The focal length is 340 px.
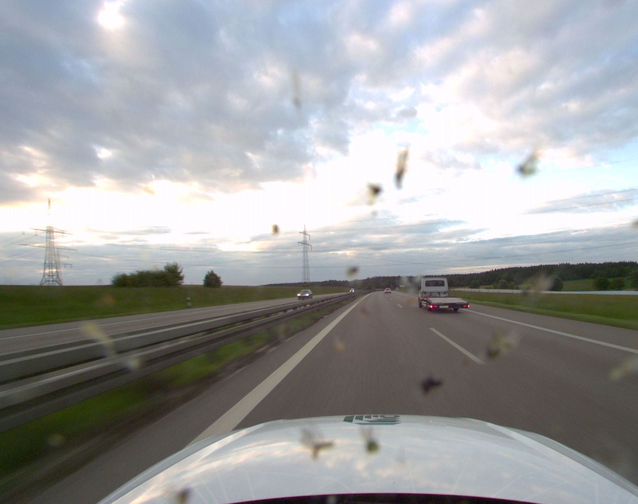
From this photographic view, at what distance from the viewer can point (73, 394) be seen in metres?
3.79

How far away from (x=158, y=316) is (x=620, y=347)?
27.4 meters

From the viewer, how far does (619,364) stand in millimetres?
5563

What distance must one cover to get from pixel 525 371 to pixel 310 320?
36.1ft

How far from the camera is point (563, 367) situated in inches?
219

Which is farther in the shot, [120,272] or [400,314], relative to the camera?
[120,272]

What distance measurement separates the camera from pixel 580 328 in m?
10.7

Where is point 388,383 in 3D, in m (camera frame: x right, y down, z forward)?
(1.10, 2.03, 5.10)

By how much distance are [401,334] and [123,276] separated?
44652mm

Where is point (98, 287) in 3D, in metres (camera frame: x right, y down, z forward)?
(-24.60, 4.26, 42.95)

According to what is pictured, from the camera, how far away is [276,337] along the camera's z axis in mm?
10908

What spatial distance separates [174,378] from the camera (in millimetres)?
5718

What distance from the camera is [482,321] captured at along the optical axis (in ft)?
44.6

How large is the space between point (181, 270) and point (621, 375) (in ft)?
193

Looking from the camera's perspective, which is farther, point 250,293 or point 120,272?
point 250,293

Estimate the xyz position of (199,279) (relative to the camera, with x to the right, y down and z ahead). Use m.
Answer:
(-21.42, 5.25, 67.01)

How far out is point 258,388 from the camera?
5247 millimetres

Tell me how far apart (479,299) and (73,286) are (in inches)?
1626

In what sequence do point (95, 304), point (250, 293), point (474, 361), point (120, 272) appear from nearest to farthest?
point (474, 361), point (95, 304), point (120, 272), point (250, 293)

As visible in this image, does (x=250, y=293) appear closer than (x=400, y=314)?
No

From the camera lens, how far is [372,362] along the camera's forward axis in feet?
22.0

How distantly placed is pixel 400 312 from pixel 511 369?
1476 cm

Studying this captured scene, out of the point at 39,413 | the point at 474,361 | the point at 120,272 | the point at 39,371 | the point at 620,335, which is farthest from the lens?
the point at 120,272
